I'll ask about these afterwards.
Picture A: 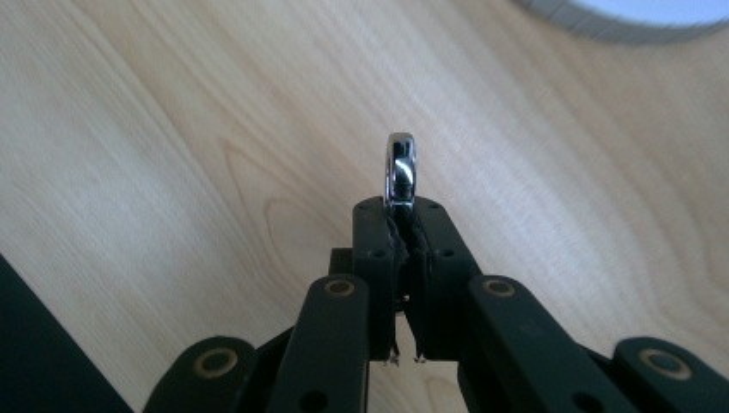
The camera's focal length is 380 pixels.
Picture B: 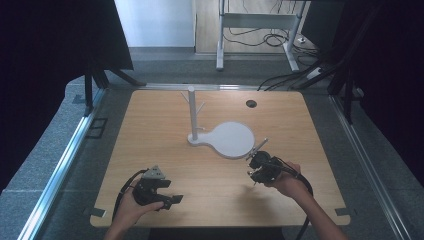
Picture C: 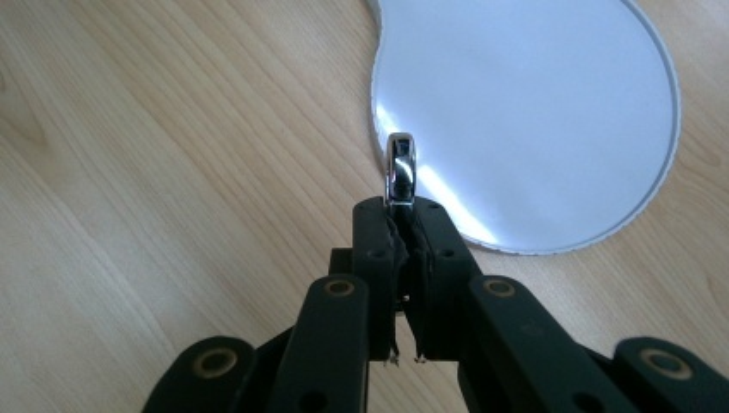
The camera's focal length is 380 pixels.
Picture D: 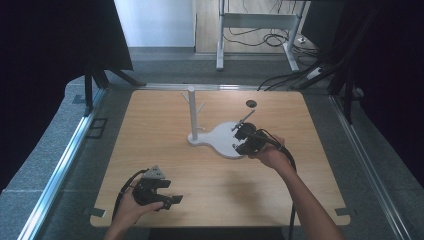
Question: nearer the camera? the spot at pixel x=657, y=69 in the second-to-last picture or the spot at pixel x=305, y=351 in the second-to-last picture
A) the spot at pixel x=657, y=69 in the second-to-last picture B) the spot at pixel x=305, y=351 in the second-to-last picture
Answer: B

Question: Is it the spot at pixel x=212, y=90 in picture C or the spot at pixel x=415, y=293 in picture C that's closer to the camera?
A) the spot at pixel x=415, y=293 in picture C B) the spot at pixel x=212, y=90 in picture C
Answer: A

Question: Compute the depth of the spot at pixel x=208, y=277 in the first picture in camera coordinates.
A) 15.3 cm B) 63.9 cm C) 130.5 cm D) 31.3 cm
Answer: A

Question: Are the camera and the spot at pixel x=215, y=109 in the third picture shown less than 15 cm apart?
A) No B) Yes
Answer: A

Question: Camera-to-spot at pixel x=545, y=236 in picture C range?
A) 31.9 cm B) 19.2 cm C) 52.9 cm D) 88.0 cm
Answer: B

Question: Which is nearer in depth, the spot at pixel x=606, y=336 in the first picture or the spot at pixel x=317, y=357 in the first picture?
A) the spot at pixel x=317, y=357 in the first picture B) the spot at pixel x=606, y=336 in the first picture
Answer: A

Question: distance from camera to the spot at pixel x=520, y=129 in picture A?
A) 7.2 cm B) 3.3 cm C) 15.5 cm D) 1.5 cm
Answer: C

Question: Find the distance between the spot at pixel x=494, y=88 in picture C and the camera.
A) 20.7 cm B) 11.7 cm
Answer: A

